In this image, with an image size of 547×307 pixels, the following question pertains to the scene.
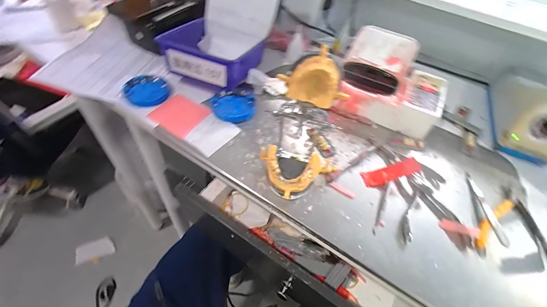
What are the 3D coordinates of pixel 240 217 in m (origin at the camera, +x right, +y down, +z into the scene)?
(-0.065, 0.128, 0.520)

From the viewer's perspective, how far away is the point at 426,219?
0.36 m

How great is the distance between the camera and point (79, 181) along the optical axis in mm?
1255

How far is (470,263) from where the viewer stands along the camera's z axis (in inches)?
13.22

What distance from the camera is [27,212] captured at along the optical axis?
1111mm

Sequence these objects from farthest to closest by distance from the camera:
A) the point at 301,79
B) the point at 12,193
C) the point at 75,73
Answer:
the point at 12,193 → the point at 75,73 → the point at 301,79

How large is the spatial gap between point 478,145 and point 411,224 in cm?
24.2

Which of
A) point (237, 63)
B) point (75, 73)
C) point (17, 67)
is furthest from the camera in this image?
point (17, 67)

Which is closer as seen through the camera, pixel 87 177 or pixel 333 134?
pixel 333 134

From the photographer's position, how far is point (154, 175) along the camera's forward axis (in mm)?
703

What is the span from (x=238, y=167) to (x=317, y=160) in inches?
4.66

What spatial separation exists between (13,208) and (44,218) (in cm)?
11.3

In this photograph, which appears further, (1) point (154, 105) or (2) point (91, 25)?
(2) point (91, 25)

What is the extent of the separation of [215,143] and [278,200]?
0.14 m

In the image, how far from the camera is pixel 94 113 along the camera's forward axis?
2.202ft

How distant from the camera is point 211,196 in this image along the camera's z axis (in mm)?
518

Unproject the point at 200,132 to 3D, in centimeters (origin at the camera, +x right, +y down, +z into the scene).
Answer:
(-12.1, -3.4, 43.2)

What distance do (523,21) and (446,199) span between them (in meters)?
0.53

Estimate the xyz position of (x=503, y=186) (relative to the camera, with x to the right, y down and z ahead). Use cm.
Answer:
(35.9, 5.1, 41.5)

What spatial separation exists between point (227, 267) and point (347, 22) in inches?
24.98

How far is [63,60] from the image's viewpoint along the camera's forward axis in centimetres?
50.4

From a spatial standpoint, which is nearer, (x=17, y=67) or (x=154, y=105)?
(x=154, y=105)

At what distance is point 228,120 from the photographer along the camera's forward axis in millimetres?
446
